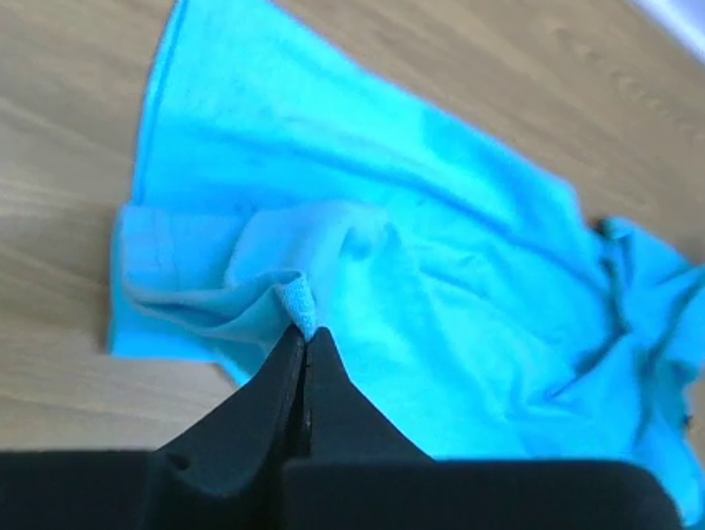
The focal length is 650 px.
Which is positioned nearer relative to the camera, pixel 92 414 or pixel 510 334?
pixel 92 414

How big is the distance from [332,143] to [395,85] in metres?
0.060

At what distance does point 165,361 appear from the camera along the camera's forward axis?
303 mm

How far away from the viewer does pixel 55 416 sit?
0.276 metres

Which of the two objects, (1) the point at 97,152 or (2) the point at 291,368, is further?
(1) the point at 97,152

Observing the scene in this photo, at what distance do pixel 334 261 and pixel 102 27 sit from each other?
0.149 metres

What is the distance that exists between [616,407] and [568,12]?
0.288 meters

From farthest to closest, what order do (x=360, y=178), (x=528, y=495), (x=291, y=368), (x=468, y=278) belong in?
(x=468, y=278) → (x=360, y=178) → (x=291, y=368) → (x=528, y=495)

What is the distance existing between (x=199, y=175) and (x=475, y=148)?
17.4cm

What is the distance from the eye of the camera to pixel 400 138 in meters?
0.375

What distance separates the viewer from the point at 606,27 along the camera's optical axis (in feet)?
1.583

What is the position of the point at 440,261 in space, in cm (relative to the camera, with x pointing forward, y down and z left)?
(38.9, -0.2, -5.2)

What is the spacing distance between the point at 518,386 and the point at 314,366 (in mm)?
324

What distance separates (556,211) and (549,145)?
0.053 m

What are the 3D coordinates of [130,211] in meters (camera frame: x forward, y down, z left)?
(0.287, -0.024, 0.099)

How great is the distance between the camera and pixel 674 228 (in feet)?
1.759

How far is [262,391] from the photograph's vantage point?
0.340ft

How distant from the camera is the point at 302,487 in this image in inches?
1.31

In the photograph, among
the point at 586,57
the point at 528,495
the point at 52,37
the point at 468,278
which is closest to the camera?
the point at 528,495

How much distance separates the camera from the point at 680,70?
0.539 metres

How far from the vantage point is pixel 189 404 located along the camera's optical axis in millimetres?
310

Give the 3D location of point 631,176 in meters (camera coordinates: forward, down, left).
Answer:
(0.502, -0.068, -0.214)

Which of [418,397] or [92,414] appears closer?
[92,414]
